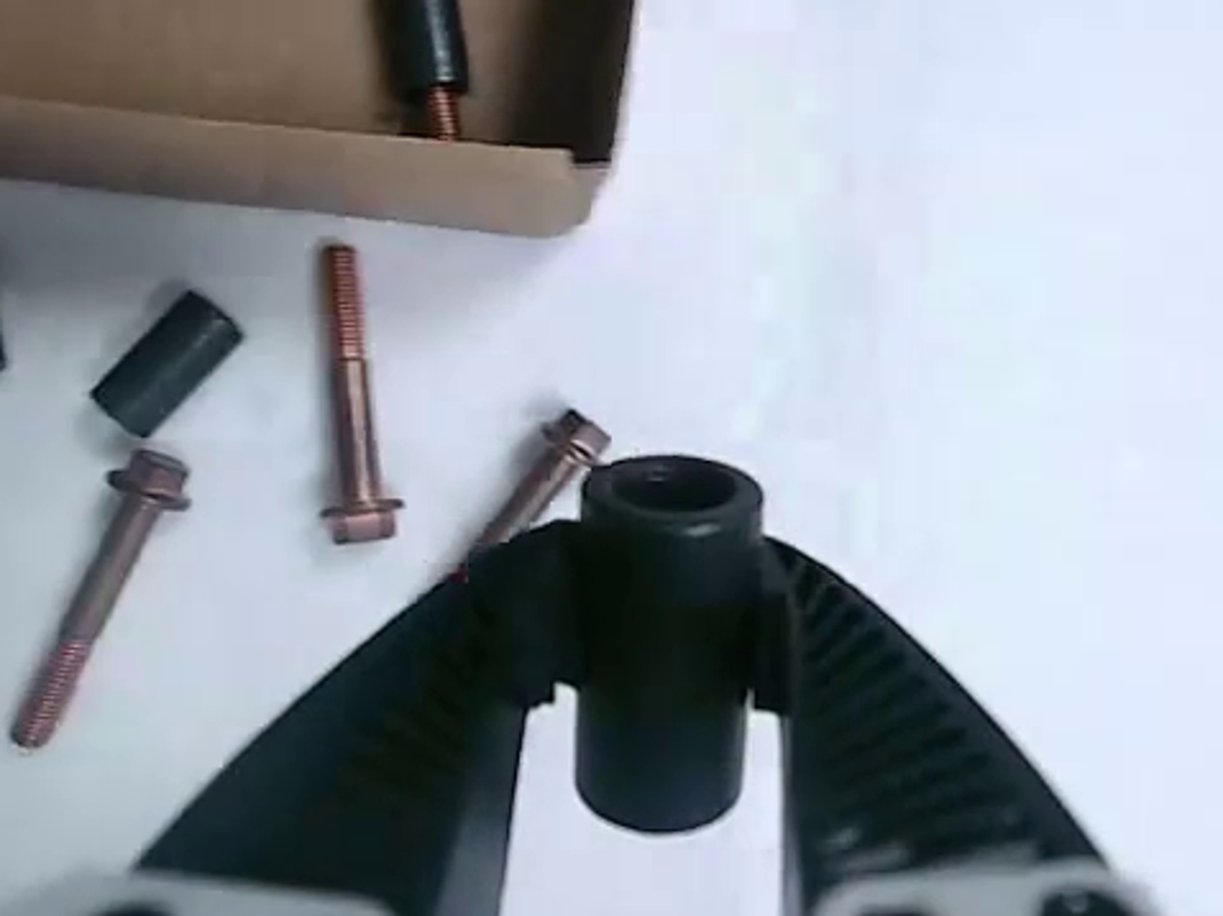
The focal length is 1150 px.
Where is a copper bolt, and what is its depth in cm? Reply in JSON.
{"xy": [152, 477], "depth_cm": 26.7}
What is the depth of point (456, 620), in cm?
11.7
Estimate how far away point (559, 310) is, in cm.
29.3
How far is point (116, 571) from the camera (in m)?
0.27
